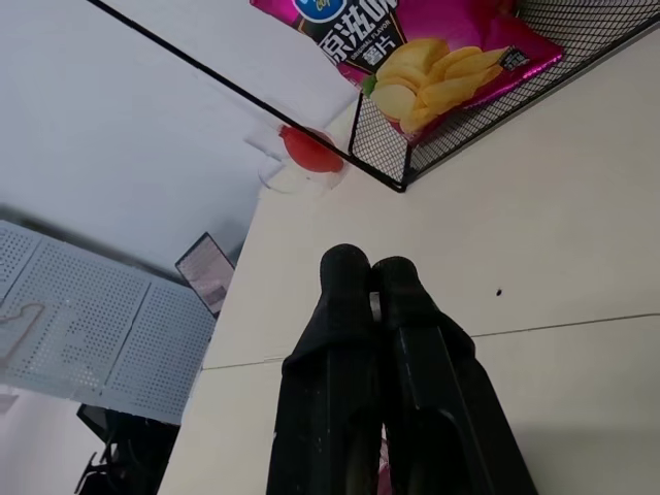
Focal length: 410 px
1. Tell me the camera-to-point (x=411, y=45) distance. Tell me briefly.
Maybe 0.268 m.
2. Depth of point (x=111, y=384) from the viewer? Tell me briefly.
Its depth is about 1.278 m.
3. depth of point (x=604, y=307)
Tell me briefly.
0.182 m.
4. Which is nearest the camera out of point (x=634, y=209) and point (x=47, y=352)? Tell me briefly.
Point (x=634, y=209) is closer.
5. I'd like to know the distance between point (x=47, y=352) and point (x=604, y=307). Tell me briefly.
I get 1.446 m.
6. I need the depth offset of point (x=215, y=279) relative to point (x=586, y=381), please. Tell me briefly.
It's 0.890 m deeper.
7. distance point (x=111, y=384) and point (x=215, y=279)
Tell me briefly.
The distance is about 0.563 m.
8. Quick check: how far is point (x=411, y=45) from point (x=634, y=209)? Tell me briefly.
roughly 0.166 m
